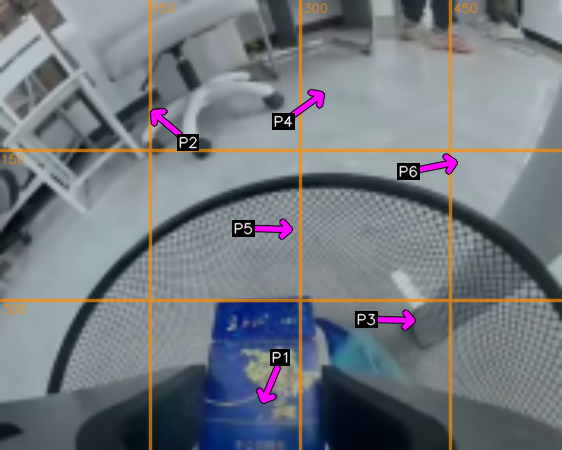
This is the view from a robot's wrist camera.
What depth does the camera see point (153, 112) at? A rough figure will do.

Around 137 centimetres

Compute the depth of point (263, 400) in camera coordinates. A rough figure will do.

Around 8 centimetres

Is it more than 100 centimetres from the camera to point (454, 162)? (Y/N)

N

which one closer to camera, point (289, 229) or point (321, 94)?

Point (289, 229)

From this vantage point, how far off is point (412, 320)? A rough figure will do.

Around 28 centimetres

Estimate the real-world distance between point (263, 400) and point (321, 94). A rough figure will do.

Around 89 centimetres

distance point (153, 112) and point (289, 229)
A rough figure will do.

Around 151 centimetres

